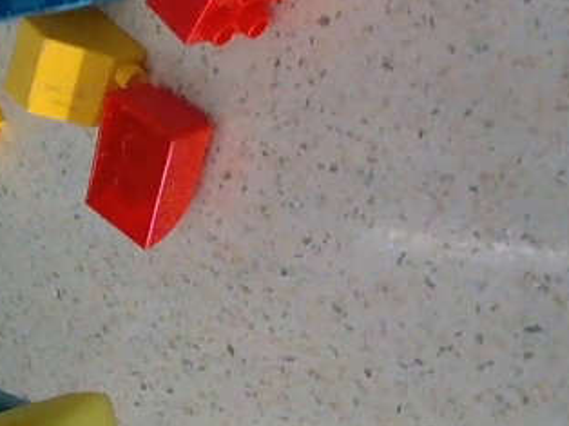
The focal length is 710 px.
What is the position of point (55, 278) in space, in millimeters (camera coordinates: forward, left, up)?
(340, 103, -29)

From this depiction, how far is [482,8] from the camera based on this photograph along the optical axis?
7.12 inches

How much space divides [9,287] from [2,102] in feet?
0.316

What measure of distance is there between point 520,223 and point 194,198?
124 millimetres

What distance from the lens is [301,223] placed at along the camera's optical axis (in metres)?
0.243

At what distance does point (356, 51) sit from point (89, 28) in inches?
3.97

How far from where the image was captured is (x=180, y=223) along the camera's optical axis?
10.94 inches

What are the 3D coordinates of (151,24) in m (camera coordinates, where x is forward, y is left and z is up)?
(0.252, 0.046, 0.066)

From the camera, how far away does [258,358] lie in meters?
0.278

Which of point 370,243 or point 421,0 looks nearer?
point 421,0

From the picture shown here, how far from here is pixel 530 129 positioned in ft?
0.607

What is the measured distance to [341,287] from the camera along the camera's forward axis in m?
0.242

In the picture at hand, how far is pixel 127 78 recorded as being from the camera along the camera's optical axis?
0.826ft

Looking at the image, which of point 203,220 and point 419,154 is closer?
point 419,154

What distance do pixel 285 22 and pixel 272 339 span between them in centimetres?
11.8

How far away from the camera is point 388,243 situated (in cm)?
22.5

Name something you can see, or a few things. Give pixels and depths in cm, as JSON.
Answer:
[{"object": "small red brick", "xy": [147, 164], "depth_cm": 24.4}]

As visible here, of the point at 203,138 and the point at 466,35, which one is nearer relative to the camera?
the point at 466,35
